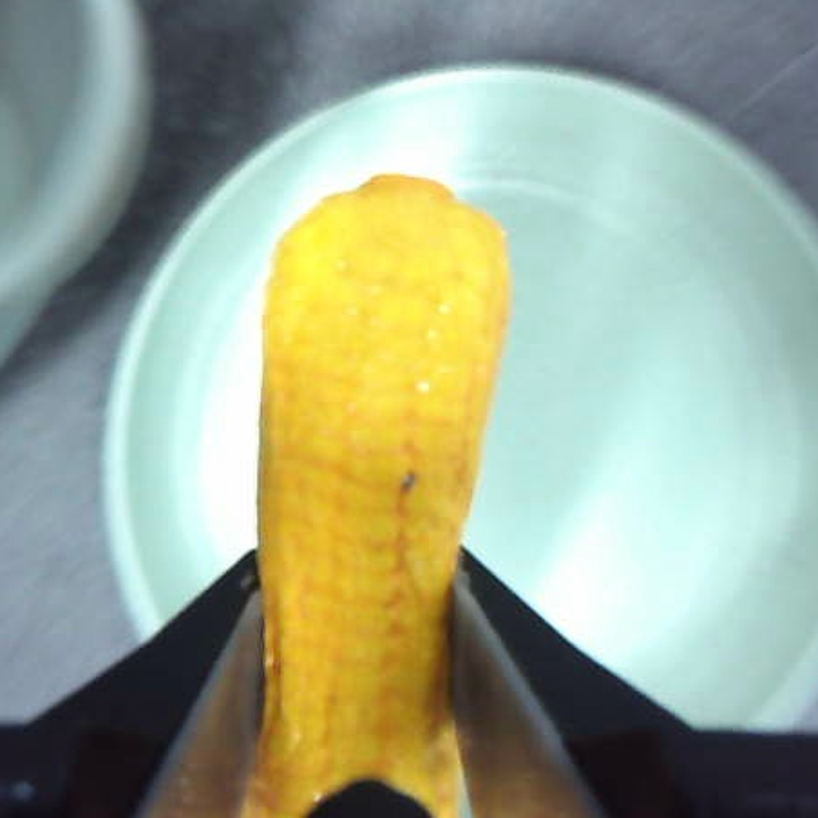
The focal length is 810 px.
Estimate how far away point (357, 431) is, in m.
0.10
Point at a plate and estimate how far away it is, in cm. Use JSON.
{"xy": [681, 498], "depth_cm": 23.9}
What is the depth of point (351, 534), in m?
0.10
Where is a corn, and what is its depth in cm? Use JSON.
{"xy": [388, 294], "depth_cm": 10.1}
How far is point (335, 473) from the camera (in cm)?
10.3
